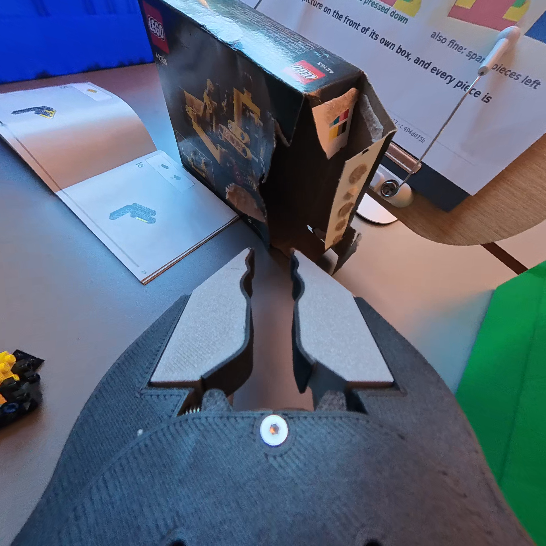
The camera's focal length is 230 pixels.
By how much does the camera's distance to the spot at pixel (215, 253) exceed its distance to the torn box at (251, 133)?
2 inches
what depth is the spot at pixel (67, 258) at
7 inches
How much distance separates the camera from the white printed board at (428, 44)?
6 inches
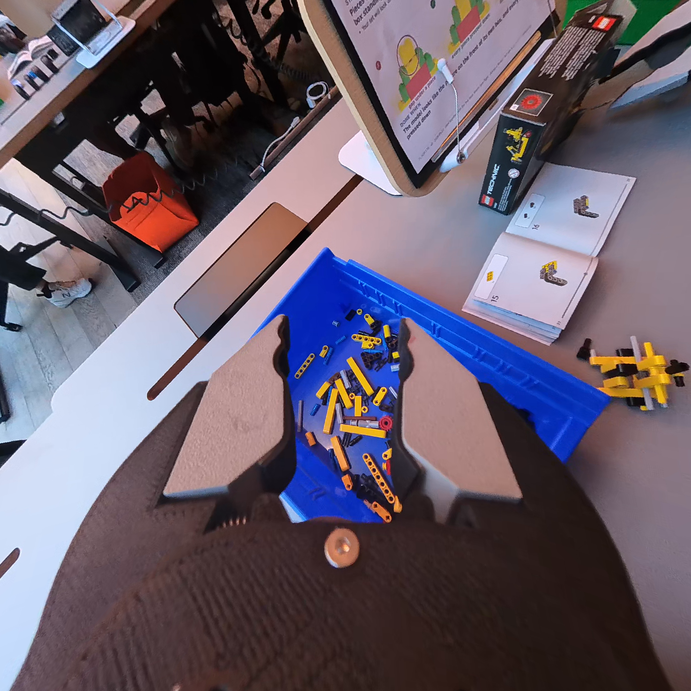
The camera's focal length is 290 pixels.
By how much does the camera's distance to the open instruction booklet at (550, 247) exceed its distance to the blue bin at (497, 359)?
3 inches
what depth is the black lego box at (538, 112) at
11 inches
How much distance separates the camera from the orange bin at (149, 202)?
56 inches
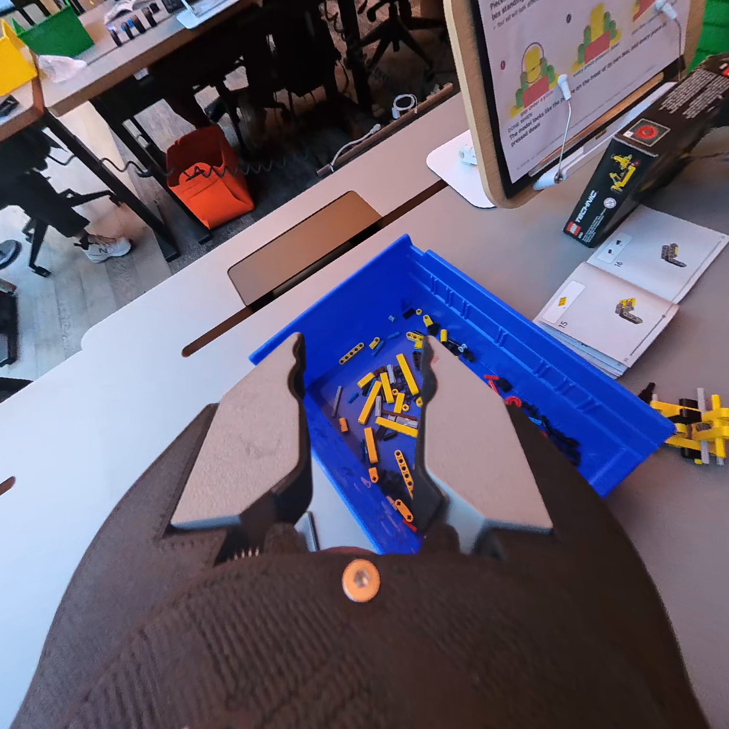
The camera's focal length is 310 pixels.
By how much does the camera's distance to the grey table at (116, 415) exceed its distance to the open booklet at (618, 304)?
5 inches
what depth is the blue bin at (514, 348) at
12 inches
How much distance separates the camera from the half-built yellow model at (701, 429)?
11 inches
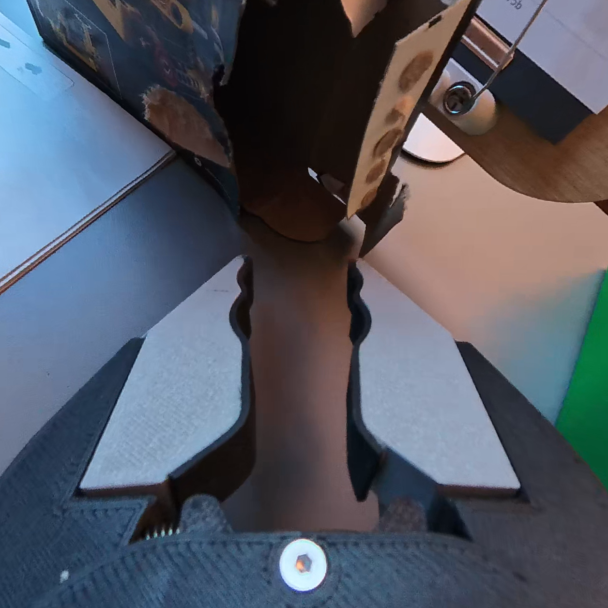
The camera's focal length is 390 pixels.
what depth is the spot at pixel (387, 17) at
5 inches
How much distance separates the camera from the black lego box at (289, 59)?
5 inches
